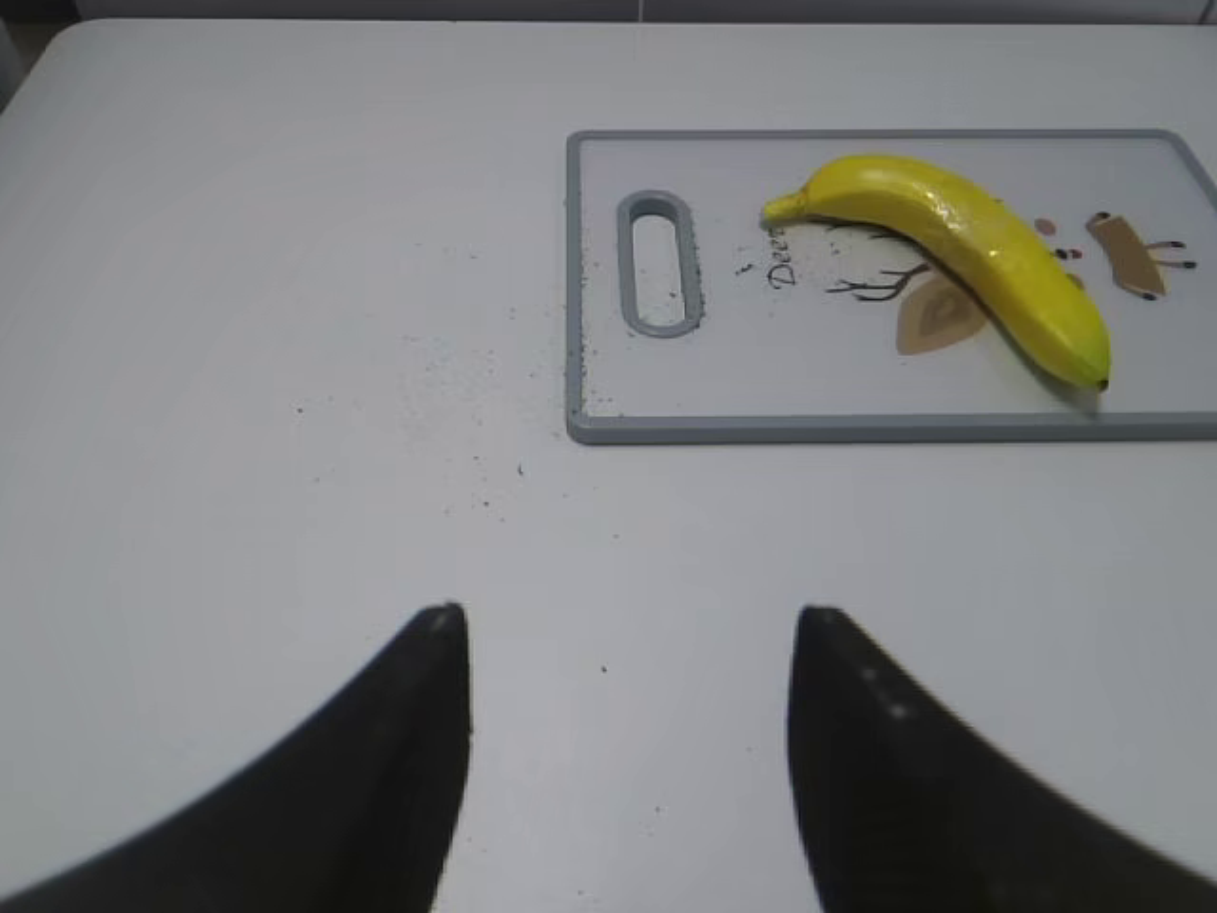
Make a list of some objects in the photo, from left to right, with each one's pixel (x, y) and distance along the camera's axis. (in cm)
- gray cutting board: [807, 333], 45.3 cm
- yellow banana: [991, 250], 44.5 cm

